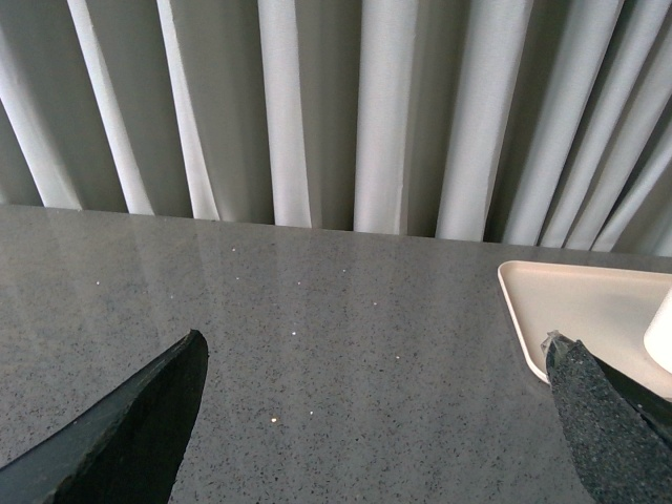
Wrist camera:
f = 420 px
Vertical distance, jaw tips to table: 244 millimetres.
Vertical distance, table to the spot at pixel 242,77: 222 millimetres.
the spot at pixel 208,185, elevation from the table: 70 millimetres.
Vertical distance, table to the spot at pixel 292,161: 114 millimetres.
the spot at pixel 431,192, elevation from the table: 62 millimetres.
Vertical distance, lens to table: 316 millimetres.
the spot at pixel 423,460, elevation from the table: 0 millimetres.
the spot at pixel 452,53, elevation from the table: 262 millimetres.
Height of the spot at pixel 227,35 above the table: 276 millimetres.
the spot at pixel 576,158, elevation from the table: 143 millimetres.
